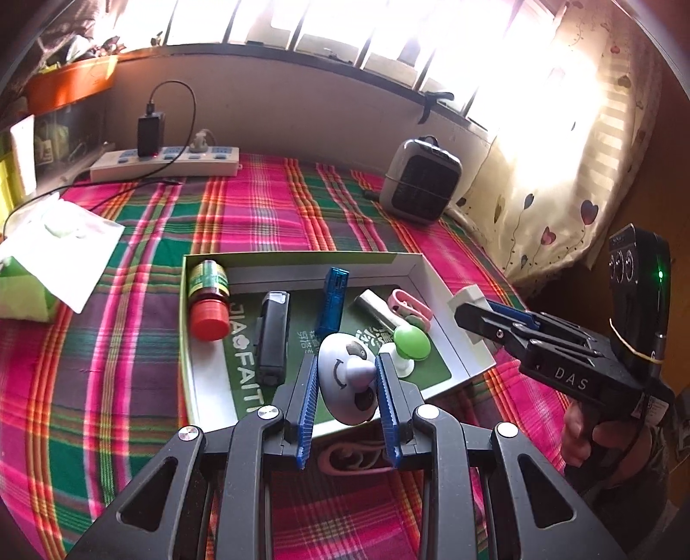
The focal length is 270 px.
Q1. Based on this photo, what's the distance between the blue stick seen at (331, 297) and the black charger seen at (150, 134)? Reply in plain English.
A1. The Euclidean distance from the blue stick seen at (331, 297) to the black charger seen at (150, 134) measures 36.9 centimetres.

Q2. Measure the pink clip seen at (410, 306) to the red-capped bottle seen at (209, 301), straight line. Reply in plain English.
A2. The pink clip seen at (410, 306) and the red-capped bottle seen at (209, 301) sit about 18.0 centimetres from each other.

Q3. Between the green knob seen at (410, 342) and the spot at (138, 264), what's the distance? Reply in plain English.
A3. Straight-line distance, the green knob seen at (410, 342) to the spot at (138, 264): 25.1 centimetres.

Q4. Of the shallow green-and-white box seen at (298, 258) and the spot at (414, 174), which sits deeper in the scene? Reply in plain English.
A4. Comparing how far the shallow green-and-white box seen at (298, 258) and the spot at (414, 174) are from the camera, the farther is the spot at (414, 174).

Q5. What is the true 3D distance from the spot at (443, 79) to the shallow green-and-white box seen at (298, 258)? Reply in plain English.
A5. The distance from the spot at (443, 79) to the shallow green-and-white box seen at (298, 258) is 56.9 centimetres.

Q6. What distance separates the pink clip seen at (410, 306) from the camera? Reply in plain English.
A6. The pink clip seen at (410, 306) is at a depth of 25.4 centimetres.

